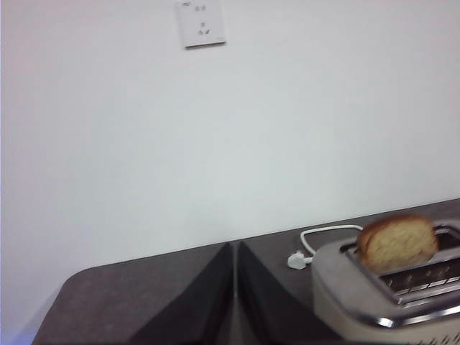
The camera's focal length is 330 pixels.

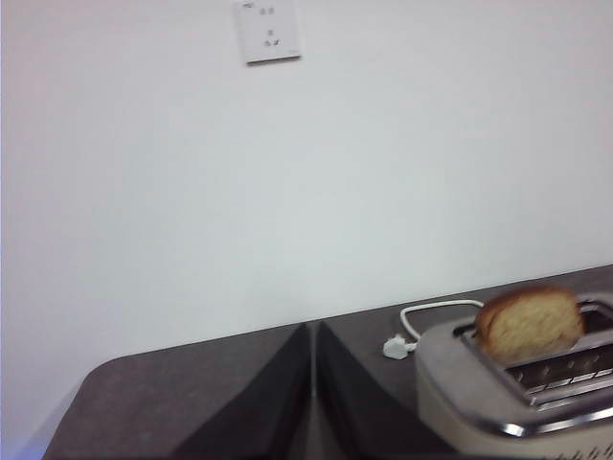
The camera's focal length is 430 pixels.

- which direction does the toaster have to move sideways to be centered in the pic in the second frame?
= left
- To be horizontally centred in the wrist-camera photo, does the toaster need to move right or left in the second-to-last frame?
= left
